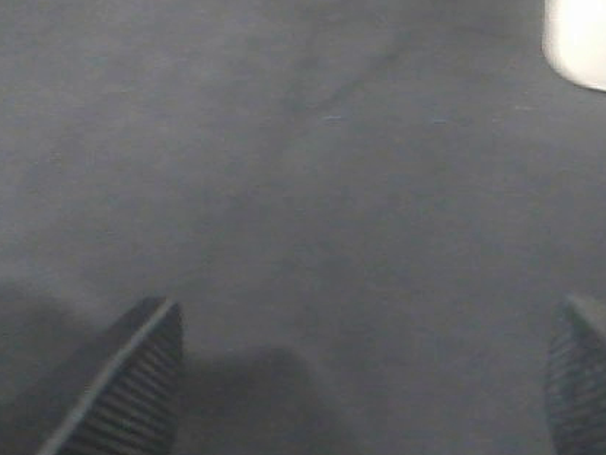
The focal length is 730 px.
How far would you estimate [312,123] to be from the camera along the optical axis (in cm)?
40.7

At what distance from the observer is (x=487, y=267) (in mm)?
351

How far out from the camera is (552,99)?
0.391 m

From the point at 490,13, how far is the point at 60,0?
0.911 ft

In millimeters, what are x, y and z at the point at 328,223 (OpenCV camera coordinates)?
(13, -2, 375)

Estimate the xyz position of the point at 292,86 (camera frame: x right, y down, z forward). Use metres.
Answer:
(-0.007, -0.082, 0.422)

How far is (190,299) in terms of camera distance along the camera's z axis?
36.7 cm

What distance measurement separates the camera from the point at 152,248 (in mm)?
384

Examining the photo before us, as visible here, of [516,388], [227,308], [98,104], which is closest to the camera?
[516,388]

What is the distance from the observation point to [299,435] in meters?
0.329

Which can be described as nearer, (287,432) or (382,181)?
(287,432)

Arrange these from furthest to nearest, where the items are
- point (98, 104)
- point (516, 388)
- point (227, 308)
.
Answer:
point (98, 104) → point (227, 308) → point (516, 388)

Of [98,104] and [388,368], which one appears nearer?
[388,368]

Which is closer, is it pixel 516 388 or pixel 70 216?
pixel 516 388

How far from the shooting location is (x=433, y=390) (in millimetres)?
328

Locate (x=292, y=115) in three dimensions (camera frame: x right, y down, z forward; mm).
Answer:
(-6, -63, 411)

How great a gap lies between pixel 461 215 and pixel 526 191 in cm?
3.6

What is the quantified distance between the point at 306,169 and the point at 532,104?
0.428 feet

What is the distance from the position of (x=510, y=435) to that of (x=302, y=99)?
8.29 inches

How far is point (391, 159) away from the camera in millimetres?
388

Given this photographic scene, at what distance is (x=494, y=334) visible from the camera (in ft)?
1.098

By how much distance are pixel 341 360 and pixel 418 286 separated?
5.1cm

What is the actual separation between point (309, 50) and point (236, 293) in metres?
0.159
